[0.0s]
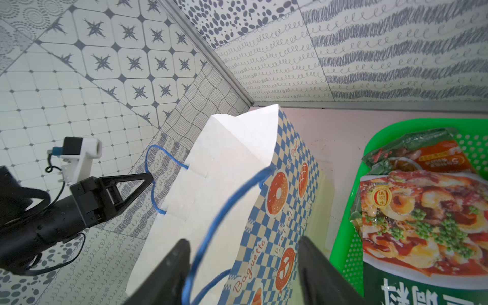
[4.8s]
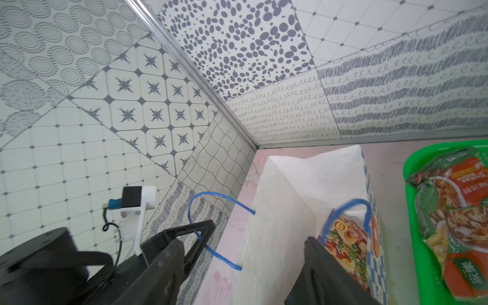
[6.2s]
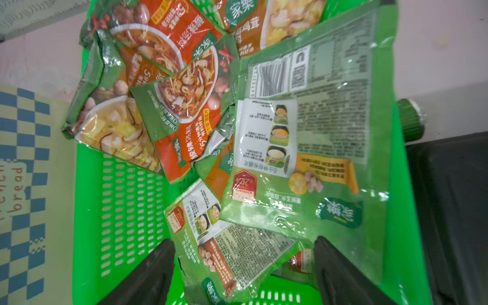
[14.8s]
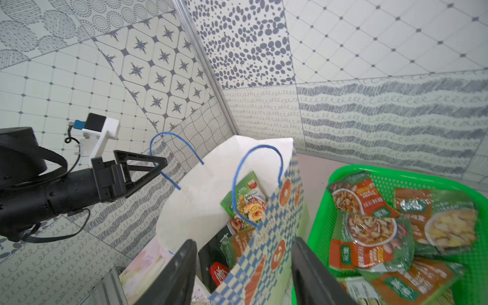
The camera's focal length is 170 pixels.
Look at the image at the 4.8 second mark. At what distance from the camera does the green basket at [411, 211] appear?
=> 0.299 m
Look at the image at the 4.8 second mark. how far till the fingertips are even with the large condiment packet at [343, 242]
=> 0.137 m
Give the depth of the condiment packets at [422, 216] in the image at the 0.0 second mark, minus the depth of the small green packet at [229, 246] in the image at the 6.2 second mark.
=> 0.039 m
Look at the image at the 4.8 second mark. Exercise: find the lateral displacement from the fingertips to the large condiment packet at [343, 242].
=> right by 0.177 m
